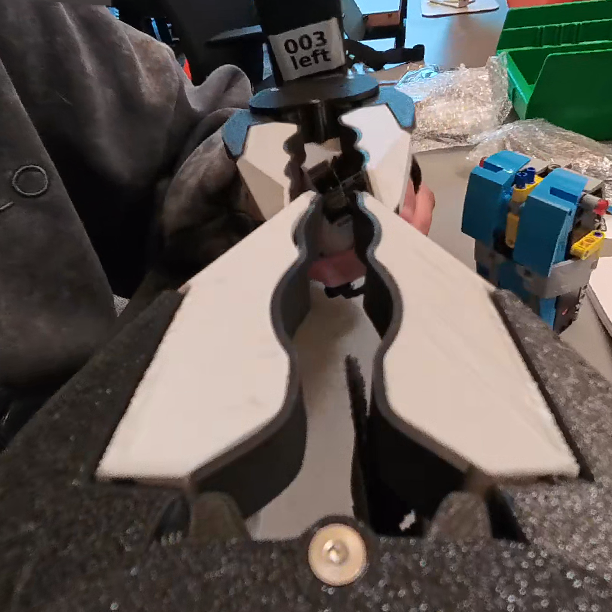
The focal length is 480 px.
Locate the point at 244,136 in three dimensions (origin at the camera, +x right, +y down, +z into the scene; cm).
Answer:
(-2.8, -8.3, 22.4)

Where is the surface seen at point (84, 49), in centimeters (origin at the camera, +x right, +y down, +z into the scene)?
(-17.1, -20.3, 36.6)

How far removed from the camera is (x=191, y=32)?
1.133m

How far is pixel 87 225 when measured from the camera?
1.384 feet

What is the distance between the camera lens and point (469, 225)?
0.942 ft

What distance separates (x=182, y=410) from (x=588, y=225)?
26.1 centimetres

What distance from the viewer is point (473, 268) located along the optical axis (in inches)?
14.79

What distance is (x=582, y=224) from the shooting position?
254 mm

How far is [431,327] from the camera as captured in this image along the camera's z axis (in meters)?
0.086

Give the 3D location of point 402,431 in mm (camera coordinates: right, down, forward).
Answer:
(14, 17, 71)

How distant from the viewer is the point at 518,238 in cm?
26.0

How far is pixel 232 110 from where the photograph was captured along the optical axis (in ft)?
1.422

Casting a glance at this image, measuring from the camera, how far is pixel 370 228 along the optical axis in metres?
0.115
